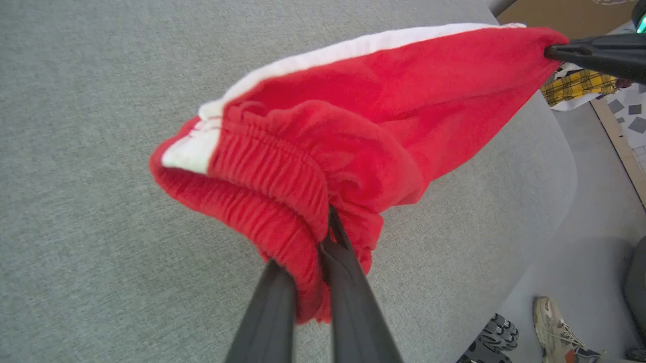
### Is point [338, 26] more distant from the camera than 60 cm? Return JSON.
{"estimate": false}

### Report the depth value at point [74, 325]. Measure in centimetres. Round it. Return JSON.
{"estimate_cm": 13}

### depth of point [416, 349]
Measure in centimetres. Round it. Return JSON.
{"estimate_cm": 22}

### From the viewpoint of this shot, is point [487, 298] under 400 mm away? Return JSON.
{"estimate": true}

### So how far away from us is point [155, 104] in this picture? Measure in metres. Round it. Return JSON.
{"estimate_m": 0.18}

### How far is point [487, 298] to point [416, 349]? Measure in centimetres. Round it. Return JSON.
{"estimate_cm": 11}

